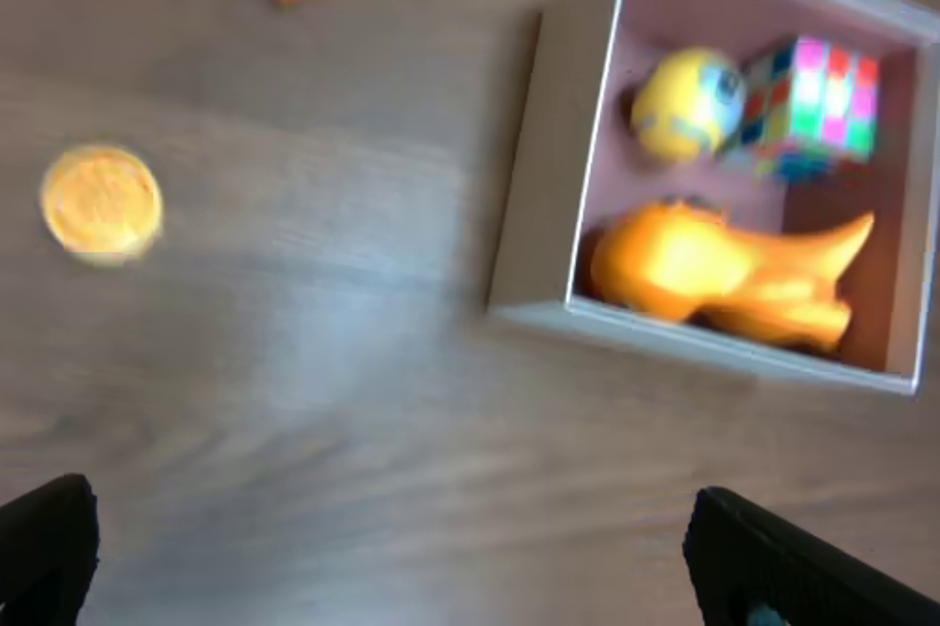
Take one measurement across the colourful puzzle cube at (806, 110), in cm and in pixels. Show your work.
True size ~ 8.3 cm
Endpoints: (789, 182), (824, 42)
Size in the image = sqrt((824 - 789)**2 + (182 - 42)**2) = 144 px
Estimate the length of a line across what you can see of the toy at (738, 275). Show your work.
True size ~ 13.0 cm
Endpoints: (591, 266), (835, 281)
Size in the image = sqrt((835 - 591)**2 + (281 - 266)**2) = 244 px
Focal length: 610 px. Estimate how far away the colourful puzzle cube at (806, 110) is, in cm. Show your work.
Distance from the camera = focal length * true size / size in the image = 610 * 8.3 / 144 = 35.2 cm
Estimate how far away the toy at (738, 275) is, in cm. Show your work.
Distance from the camera = focal length * true size / size in the image = 610 * 13.0 / 244 = 32.5 cm
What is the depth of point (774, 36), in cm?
33.9
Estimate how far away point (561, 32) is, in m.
0.326
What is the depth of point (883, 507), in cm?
39.1
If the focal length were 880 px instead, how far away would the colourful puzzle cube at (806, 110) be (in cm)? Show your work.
Distance from the camera = focal length * true size / size in the image = 880 * 8.3 / 144 = 50.7 cm
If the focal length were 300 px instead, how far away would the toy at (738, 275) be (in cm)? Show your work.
Distance from the camera = focal length * true size / size in the image = 300 * 13.0 / 244 = 16.0 cm
